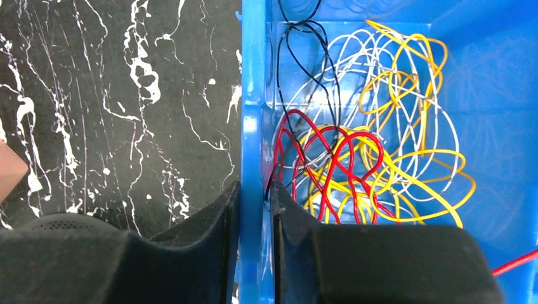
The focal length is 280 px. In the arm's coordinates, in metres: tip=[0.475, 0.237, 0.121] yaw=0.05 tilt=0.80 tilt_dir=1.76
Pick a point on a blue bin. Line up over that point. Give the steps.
Blue bin: at (501, 88)
Spot straight below the gripper: (255, 187)
Error right in the picture ~ 0.137 m
Error up in the picture ~ 0.054 m
Picture right, in the arm's axes = (cos(yaw), sin(yaw)) = (cos(0.05), sin(0.05)) = (0.999, 0.050)
Picture up, in the arm's axes = (-sin(yaw), cos(yaw)) = (-0.050, 0.999)
Move = error right * picture right + error up * picture up = 0.137 * (0.999, 0.050) + 0.054 * (-0.050, 0.999) = (0.134, 0.061) m
Target = tip + move = (0.475, 0.237) + (0.134, 0.061) = (0.609, 0.298) m
Distance to move = sqrt(0.134**2 + 0.061**2) = 0.147 m
Lined up to begin with (within 0.02 m)? 0.147 >= 0.02, so no
